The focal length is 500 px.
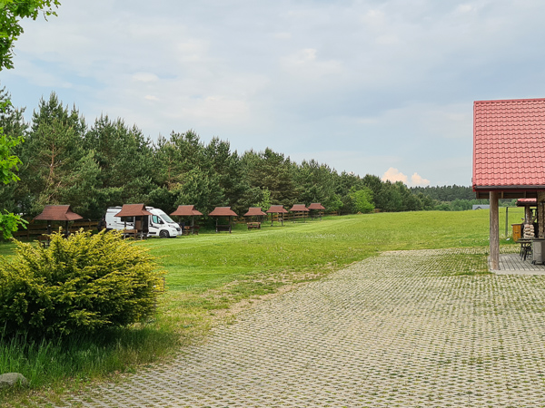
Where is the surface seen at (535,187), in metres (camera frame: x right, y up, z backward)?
(8.22, 0.53, -15.20)

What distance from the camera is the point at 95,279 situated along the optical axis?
25.4ft

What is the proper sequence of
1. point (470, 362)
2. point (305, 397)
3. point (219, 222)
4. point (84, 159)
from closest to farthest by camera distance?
point (305, 397) < point (470, 362) < point (84, 159) < point (219, 222)

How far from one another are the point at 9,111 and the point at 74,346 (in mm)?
30634

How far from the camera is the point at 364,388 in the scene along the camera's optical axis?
229 inches

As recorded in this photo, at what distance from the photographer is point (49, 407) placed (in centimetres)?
568

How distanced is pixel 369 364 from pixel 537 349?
2512mm

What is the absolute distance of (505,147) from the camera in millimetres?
17304

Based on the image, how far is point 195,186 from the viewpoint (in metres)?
49.3

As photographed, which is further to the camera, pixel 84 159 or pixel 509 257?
pixel 84 159

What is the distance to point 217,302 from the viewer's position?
39.5ft

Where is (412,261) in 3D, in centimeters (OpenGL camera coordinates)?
(599, -246, -2105)

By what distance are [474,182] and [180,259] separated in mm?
12853

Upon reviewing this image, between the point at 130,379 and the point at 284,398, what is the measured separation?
2232mm

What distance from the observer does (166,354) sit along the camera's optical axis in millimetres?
7676

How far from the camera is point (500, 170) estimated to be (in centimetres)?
1627

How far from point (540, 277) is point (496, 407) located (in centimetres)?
1066

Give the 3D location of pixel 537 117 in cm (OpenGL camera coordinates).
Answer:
(1018, 334, -1868)

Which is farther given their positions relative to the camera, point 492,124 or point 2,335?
point 492,124

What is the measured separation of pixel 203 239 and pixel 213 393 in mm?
30378

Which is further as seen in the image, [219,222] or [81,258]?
[219,222]

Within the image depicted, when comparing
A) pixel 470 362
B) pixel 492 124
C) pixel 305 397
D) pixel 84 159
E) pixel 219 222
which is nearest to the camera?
pixel 305 397

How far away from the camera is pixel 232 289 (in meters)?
14.0
